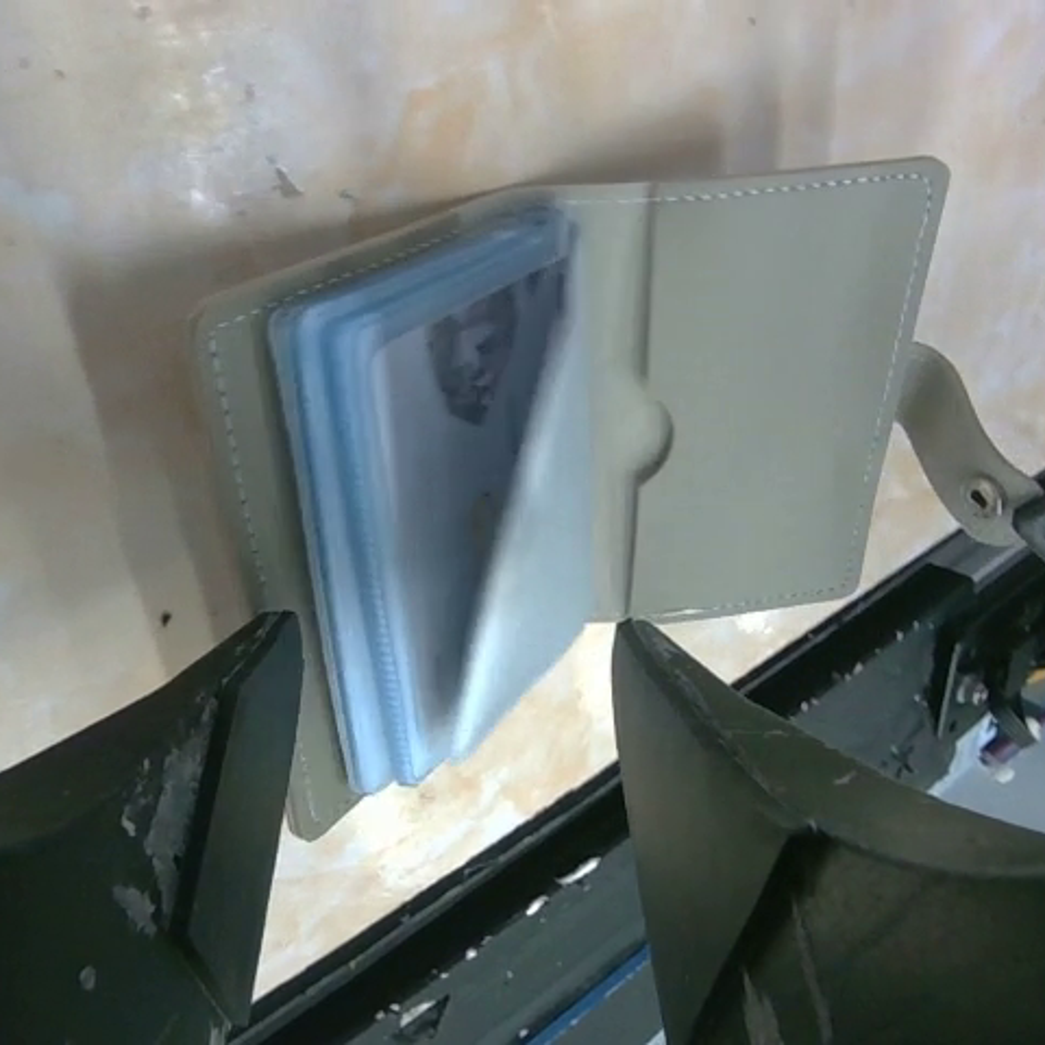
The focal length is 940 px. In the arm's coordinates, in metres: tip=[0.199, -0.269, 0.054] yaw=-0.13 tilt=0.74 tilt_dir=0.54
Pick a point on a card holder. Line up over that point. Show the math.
Card holder: at (712, 419)
Spot straight below the gripper: (411, 616)
Gap right in the picture ≈ 0.076 m
Gap up in the picture ≈ 0.019 m
Picture right, in the arm's axes = (cos(yaw), sin(yaw)) = (cos(-0.13), sin(-0.13)) = (0.992, -0.130)
Picture up, in the arm's axes = (-sin(yaw), cos(yaw)) = (0.130, 0.992)
Move = gap right × picture right + gap up × picture up = 0.076 × (0.992, -0.130) + 0.019 × (0.130, 0.992) = (0.078, 0.009) m
New position = tip + move = (0.199, -0.269) + (0.078, 0.009) = (0.277, -0.260) m
Distance to move = √(0.078² + 0.009²) = 0.079 m
Lined up before moving (within 0.02 m)? 0.079 ≥ 0.02, so no
